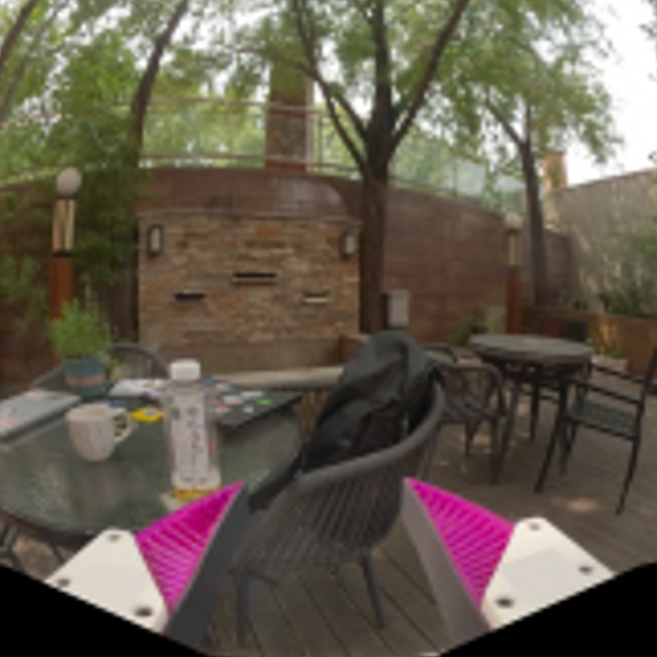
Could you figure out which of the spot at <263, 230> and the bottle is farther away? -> The spot at <263, 230>.
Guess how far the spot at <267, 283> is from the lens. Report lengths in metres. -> 4.0 meters.
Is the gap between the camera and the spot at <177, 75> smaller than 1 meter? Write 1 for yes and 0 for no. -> 0
